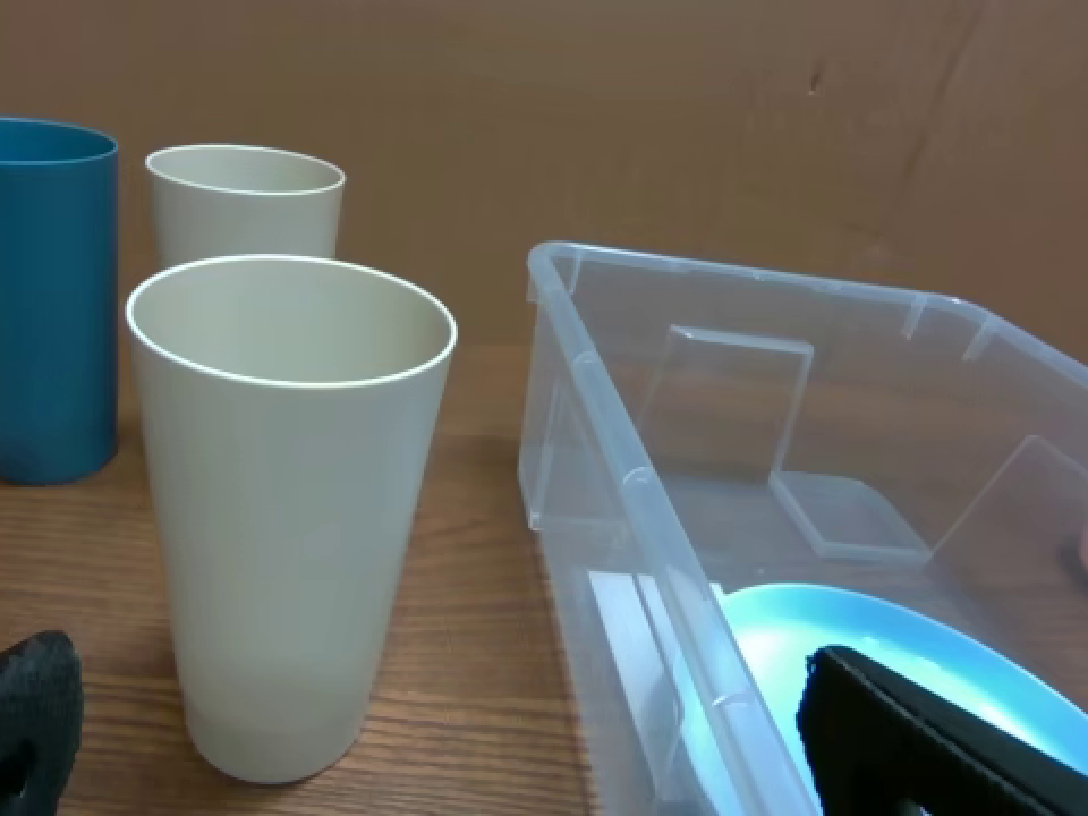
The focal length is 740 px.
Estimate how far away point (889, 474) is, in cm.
47.2
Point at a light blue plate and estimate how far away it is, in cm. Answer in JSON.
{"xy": [794, 619], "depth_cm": 32.6}
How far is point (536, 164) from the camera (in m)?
0.551
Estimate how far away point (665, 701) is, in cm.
21.1
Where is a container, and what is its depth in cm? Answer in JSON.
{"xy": [803, 429], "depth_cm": 47.2}
